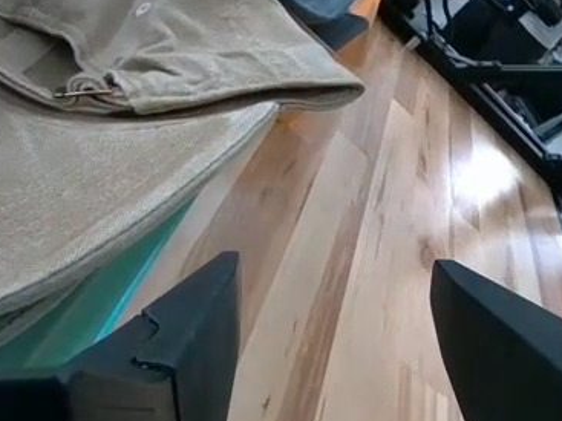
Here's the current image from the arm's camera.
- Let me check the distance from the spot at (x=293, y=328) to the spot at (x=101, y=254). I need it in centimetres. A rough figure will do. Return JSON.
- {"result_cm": 14}
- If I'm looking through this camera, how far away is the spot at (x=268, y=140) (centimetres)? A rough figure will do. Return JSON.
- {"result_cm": 32}
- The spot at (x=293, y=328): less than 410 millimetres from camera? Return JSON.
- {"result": true}
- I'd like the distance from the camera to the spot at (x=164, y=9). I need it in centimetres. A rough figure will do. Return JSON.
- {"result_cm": 22}
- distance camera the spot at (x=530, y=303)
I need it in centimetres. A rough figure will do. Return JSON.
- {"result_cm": 8}
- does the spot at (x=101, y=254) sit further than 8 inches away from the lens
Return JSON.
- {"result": false}
